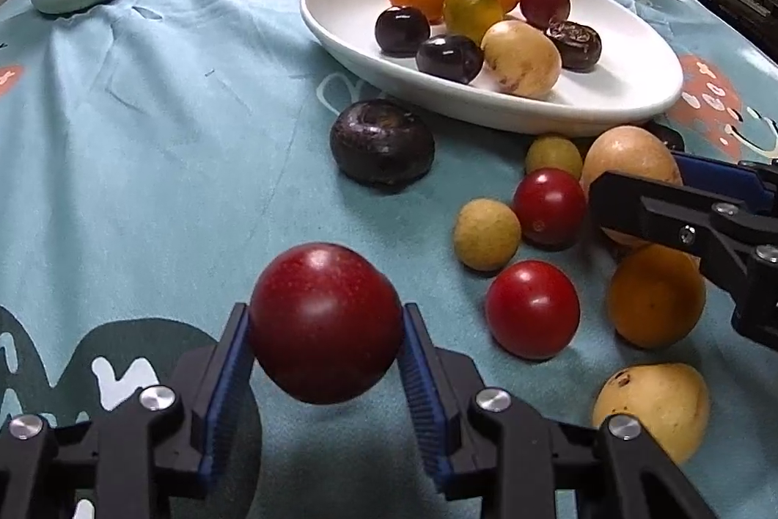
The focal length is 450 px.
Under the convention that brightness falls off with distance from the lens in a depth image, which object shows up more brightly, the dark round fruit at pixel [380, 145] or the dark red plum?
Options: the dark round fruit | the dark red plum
the dark red plum
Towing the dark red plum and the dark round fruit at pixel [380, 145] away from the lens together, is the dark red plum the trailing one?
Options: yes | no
yes
